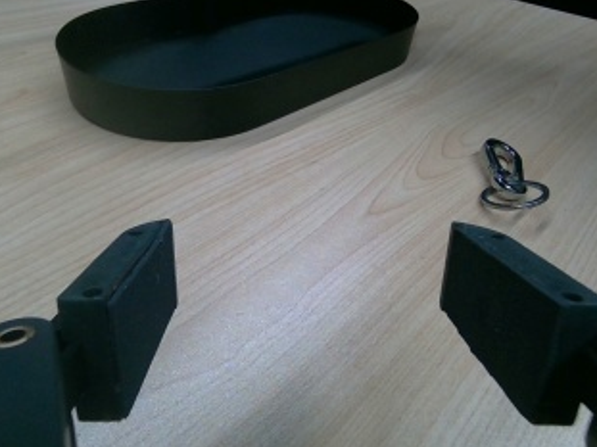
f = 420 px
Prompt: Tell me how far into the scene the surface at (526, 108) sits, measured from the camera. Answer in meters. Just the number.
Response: 0.304

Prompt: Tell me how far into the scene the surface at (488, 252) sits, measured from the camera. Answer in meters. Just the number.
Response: 0.086

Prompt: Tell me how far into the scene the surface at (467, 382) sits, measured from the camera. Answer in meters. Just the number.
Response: 0.145

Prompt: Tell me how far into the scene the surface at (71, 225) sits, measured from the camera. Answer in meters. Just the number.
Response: 0.177

